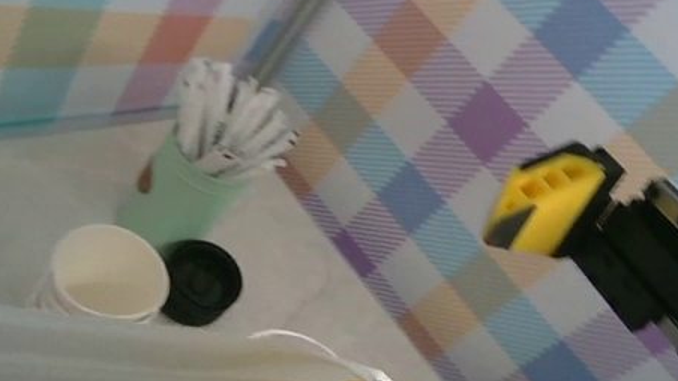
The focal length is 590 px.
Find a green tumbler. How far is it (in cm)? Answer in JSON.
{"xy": [176, 206], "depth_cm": 64.6}
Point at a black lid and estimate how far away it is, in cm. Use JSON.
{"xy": [203, 270], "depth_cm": 68.6}
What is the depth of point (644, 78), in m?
0.743
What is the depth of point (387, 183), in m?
0.957
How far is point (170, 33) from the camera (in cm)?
79.0
